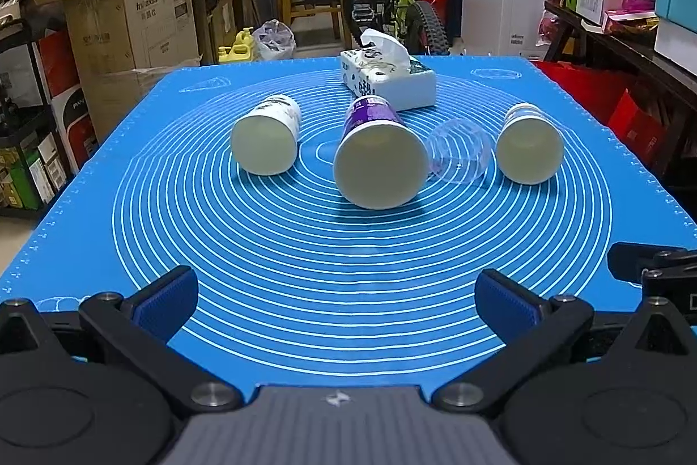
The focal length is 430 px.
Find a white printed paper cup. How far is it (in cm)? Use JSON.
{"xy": [266, 142], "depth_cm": 40.4}
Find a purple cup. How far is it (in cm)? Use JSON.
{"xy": [379, 157], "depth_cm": 34.8}
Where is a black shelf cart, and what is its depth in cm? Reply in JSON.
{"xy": [26, 127], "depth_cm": 94.8}
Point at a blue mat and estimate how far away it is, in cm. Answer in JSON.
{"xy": [338, 253], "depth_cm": 32.7}
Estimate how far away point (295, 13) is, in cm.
210.5
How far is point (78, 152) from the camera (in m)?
1.17
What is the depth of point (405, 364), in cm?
23.9
